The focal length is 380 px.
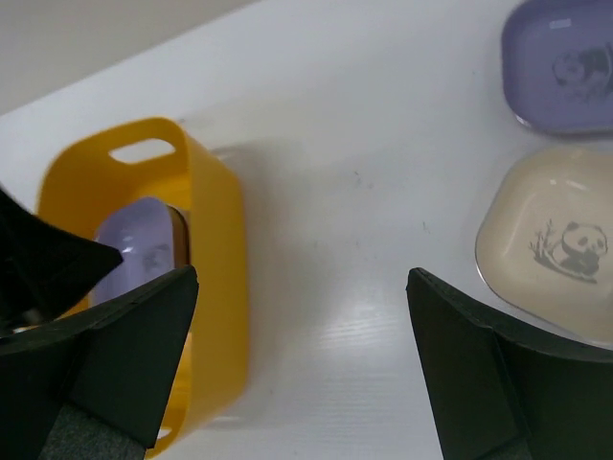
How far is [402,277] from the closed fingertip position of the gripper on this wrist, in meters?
0.240

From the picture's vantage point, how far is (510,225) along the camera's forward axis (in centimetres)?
34.4

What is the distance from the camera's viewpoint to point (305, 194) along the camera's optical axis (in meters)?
0.426

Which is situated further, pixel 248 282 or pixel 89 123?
pixel 89 123

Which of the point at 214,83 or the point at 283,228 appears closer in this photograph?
the point at 283,228

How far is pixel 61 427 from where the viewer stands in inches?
2.82

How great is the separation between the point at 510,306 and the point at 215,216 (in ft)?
0.939

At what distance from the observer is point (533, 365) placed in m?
0.063

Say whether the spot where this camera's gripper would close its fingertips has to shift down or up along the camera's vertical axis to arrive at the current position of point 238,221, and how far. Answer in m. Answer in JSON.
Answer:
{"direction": "up", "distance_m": 0.025}

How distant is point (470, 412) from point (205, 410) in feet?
0.951

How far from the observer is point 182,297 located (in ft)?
0.437

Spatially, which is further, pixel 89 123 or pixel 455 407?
pixel 89 123

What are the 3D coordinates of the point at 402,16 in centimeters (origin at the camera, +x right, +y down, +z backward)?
(10.1, -24.1, -42.8)

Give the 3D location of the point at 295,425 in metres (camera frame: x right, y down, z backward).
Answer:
(-0.020, 0.199, -0.376)

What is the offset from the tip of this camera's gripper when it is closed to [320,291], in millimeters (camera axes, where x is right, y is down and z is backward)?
(11, 49, -247)

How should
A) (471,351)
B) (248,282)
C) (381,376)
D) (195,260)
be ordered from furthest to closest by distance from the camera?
(248,282)
(381,376)
(195,260)
(471,351)

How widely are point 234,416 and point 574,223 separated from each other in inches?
15.07

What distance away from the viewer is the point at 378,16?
439mm

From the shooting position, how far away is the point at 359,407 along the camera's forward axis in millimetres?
358

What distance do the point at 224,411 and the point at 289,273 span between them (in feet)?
0.544

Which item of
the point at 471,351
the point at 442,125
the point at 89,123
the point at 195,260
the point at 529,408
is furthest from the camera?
the point at 89,123

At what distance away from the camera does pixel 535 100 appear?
35.4 centimetres

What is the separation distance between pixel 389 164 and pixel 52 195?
0.377 m

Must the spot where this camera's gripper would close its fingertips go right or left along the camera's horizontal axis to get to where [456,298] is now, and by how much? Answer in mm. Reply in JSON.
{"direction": "right", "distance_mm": 46}

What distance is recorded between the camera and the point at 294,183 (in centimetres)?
43.3

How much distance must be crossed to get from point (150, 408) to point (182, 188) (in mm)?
410

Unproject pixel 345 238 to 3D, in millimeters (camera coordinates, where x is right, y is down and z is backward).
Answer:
(32, 11, -398)
